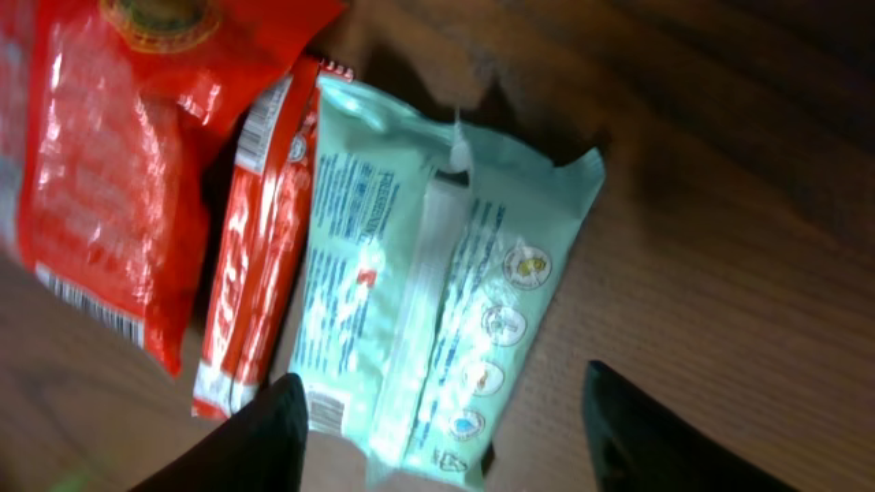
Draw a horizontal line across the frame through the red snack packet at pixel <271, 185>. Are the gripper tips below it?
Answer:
yes
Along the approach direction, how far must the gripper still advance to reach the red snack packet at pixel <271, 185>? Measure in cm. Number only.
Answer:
6.9
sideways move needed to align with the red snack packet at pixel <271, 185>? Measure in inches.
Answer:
left 2.1
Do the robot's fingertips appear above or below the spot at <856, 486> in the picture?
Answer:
above
